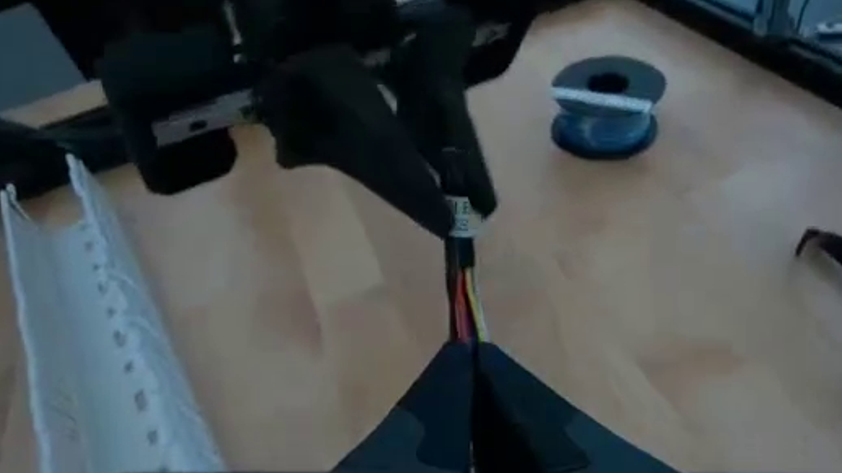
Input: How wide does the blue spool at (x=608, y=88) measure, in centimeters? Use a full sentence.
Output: The real-world width of the blue spool at (x=608, y=88) is close to 5.2 centimeters.
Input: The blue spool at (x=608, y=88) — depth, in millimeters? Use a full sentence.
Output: In camera coordinates, the blue spool at (x=608, y=88) has a depth of 333 millimeters.
